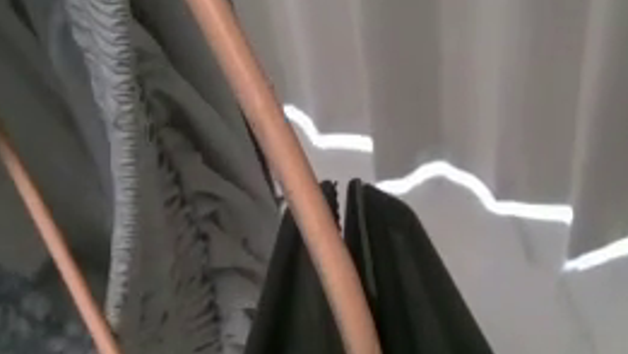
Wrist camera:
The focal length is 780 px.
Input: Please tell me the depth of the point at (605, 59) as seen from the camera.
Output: roughly 1.18 meters
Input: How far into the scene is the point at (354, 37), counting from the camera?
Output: roughly 1.46 meters
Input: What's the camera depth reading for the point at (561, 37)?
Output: roughly 1.23 meters
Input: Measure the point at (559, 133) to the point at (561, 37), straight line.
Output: roughly 0.20 meters
